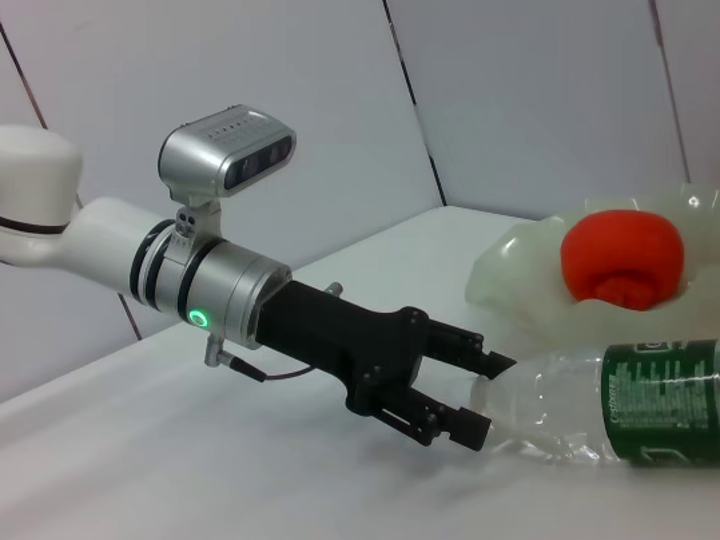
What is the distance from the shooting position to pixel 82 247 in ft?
1.657

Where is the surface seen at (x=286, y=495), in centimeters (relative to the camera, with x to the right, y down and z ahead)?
(-4.6, 14.1, 51.2)

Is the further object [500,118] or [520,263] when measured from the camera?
[500,118]

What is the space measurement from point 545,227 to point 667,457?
28.0 centimetres

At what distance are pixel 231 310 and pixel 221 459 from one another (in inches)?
6.06

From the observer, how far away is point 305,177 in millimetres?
959

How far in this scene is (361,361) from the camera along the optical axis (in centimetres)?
45.5

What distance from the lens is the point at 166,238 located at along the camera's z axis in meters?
0.497

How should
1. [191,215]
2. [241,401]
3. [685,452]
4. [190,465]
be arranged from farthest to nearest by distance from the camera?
1. [241,401]
2. [190,465]
3. [191,215]
4. [685,452]

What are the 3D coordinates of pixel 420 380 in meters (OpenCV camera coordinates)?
(0.044, 0.081, 0.595)

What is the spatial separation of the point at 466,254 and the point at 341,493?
0.386 m

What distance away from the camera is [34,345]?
86.5 centimetres

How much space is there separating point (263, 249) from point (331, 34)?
26.3 centimetres

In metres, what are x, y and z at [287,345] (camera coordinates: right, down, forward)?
(-0.043, 0.045, 0.480)

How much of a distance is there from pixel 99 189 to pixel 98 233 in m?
0.388

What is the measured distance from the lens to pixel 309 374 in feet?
2.209

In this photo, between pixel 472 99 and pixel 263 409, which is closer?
pixel 263 409

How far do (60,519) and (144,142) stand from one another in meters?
0.433

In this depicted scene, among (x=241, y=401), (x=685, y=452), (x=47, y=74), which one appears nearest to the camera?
(x=685, y=452)

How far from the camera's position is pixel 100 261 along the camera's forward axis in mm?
502

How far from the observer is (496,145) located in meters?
0.877

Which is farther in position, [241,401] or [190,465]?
[241,401]

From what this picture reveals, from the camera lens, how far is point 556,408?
45.1cm
